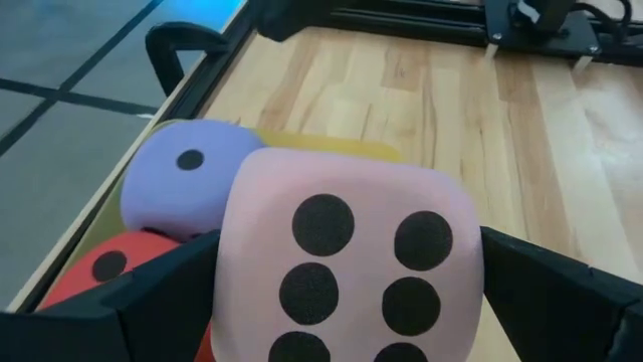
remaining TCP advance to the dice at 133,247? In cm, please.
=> Still 5.1 centimetres.
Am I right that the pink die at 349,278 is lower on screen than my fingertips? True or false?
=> True.
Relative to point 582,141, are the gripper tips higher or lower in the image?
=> In the image, the gripper tips appear lower than point 582,141.
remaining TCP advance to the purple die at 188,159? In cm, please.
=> Still 9.9 centimetres.
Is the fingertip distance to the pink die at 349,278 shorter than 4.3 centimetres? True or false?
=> true
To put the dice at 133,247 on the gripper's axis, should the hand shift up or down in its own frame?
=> Move the gripper down.
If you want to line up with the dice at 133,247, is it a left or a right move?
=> Going by the photo, left.
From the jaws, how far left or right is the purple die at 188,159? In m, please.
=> 0.095 metres left or so.
